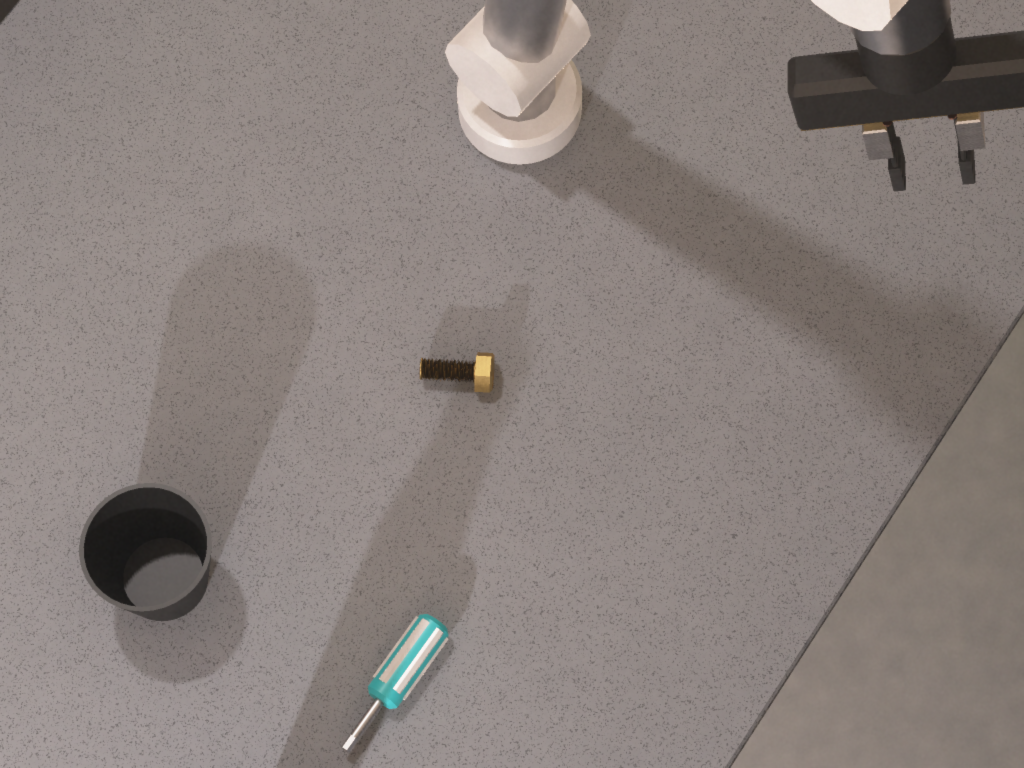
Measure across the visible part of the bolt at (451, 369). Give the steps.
True span ≈ 5.1 cm
Endpoints: (420, 367), (493, 373)
Apparent span = √((493 − 420)² + (373 − 367)²) = 73 px
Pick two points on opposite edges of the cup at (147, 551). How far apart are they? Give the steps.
True span ≈ 8.8 cm
Endpoints: (124, 609), (173, 488)
Apparent span = √((173 − 124)² + (609 − 488)²) = 131 px
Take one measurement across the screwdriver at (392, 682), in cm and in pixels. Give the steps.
True span ≈ 10.2 cm
Endpoints: (345, 749), (437, 620)
Apparent span = √((437 − 345)² + (749 − 620)²) = 158 px
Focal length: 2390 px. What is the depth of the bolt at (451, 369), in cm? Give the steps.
Distance = focal length × true span ÷ apparent span = 2390 × 5.1 ÷ 73 = 167.0 cm
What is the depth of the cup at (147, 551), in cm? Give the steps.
Distance = focal length × true span ÷ apparent span = 2390 × 8.8 ÷ 131 = 160.5 cm
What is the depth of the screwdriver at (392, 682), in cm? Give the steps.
Distance = focal length × true span ÷ apparent span = 2390 × 10.2 ÷ 158 = 154.3 cm
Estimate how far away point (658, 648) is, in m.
1.57
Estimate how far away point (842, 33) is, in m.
1.72
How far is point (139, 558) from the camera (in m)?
1.60
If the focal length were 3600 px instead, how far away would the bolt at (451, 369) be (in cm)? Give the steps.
Distance = focal length × true span ÷ apparent span = 3600 × 5.1 ÷ 73 = 251.5 cm
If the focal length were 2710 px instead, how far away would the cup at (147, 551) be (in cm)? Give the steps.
Distance = focal length × true span ÷ apparent span = 2710 × 8.8 ÷ 131 = 182.0 cm
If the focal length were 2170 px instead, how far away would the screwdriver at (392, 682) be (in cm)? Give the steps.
Distance = focal length × true span ÷ apparent span = 2170 × 10.2 ÷ 158 = 140.1 cm
